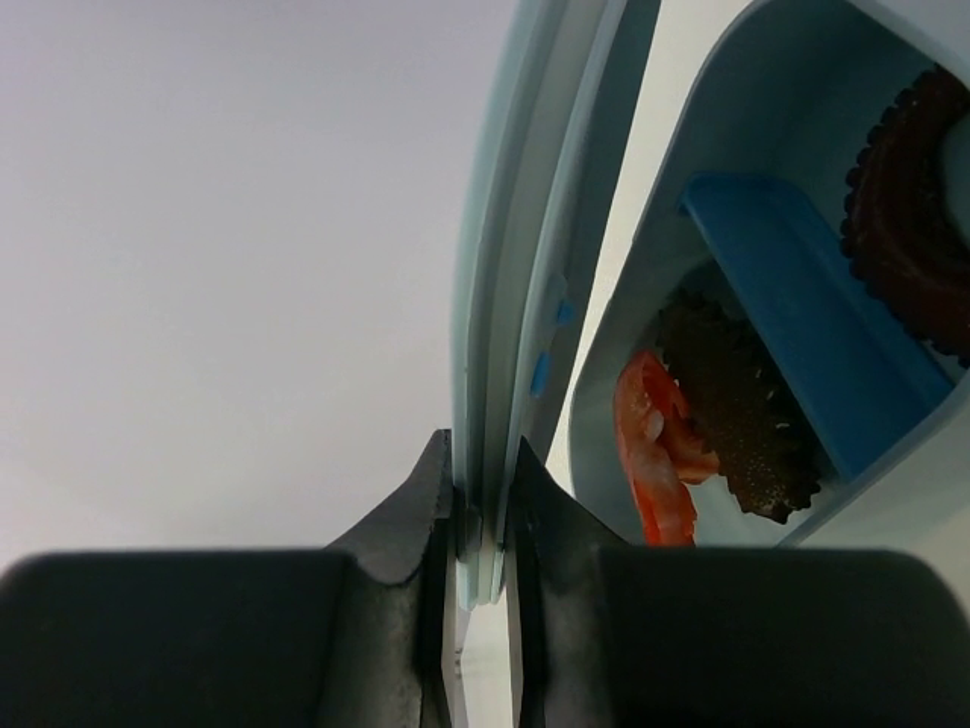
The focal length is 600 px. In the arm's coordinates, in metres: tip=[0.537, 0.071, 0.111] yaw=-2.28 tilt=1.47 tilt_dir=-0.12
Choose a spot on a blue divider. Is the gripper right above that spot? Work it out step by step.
Blue divider: pixel (864, 382)
Going straight down, the gripper lands at: (735, 444)
Gap right in the picture ≈ 0.039 m
Gap up in the picture ≈ 0.013 m
Picture right, in the arm's axes = (cos(yaw), sin(yaw)) = (cos(-2.28), sin(-2.28)) = (-0.651, -0.759)
Picture up, in the arm's axes = (-sin(yaw), cos(yaw)) = (0.759, -0.651)
Move = gap right × picture right + gap up × picture up = 0.039 × (-0.651, -0.759) + 0.013 × (0.759, -0.651) = (-0.016, -0.038) m
Goal = tip + move = (0.537, 0.071) + (-0.016, -0.038) = (0.521, 0.033) m
Distance to move = √((-0.016)² + (-0.038)²) = 0.041 m
Lined up (within 0.02 m)? 0.041 ≥ 0.02, so no
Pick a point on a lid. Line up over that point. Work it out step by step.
Lid: pixel (570, 72)
Going straight down, the gripper lands at: (735, 444)
Gap right in the picture ≈ 0.078 m (as if seen from straight overhead; perspective puts the point's pixel left of the landing spot)
Gap up in the picture ≈ 0.051 m
Picture right, in the arm's axes = (cos(yaw), sin(yaw)) = (cos(-2.28), sin(-2.28)) = (-0.651, -0.759)
Picture up, in the arm's axes = (-sin(yaw), cos(yaw)) = (0.759, -0.651)
Move = gap right × picture right + gap up × picture up = 0.078 × (-0.651, -0.759) + 0.051 × (0.759, -0.651) = (-0.012, -0.092) m
Goal = tip + move = (0.537, 0.071) + (-0.012, -0.092) = (0.525, -0.021) m
Distance to move = √((-0.012)² + (-0.092)²) = 0.093 m
Already lined up (within 0.02 m)? 0.093 ≥ 0.02, so no
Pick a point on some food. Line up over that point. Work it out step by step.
Food: pixel (661, 451)
Going straight down, the gripper lands at: (735, 444)
Gap right in the picture ≈ -0.034 m
Gap up in the picture ≈ -0.002 m
Picture right, in the arm's axes = (cos(yaw), sin(yaw)) = (cos(-2.28), sin(-2.28)) = (-0.651, -0.759)
Picture up, in the arm's axes = (-sin(yaw), cos(yaw)) = (0.759, -0.651)
Move = gap right × picture right + gap up × picture up = -0.034 × (-0.651, -0.759) + (-0.002) × (0.759, -0.651) = (0.021, 0.027) m
Goal = tip + move = (0.537, 0.071) + (0.021, 0.027) = (0.558, 0.098) m
Distance to move = √(0.021² + 0.027²) = 0.034 m
Already lined up (within 0.02 m)? 0.034 ≥ 0.02, so no
